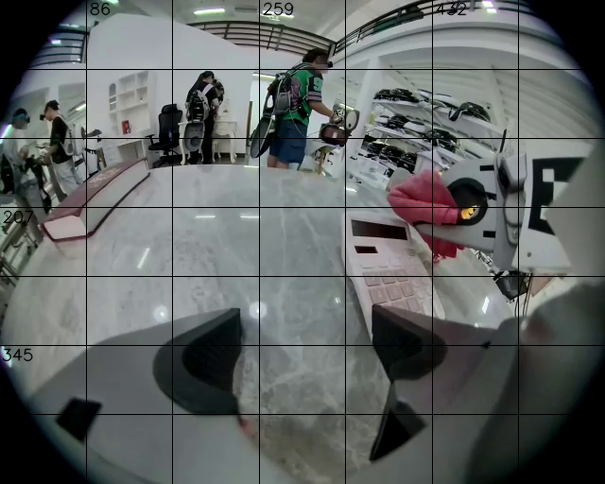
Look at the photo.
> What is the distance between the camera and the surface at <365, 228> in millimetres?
162
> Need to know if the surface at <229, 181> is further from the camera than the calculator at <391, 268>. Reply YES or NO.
YES
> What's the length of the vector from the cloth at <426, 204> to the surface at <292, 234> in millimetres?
164
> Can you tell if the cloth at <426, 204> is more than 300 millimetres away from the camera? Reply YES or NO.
NO
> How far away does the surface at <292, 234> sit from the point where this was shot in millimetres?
182
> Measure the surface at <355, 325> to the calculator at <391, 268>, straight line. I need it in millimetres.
74
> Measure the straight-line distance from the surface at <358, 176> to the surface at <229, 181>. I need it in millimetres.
2455
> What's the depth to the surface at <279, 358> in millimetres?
82
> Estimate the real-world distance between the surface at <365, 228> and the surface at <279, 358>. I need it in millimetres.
155
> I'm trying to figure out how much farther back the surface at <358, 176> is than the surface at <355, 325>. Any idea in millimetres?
2125
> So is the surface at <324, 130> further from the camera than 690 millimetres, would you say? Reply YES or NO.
YES
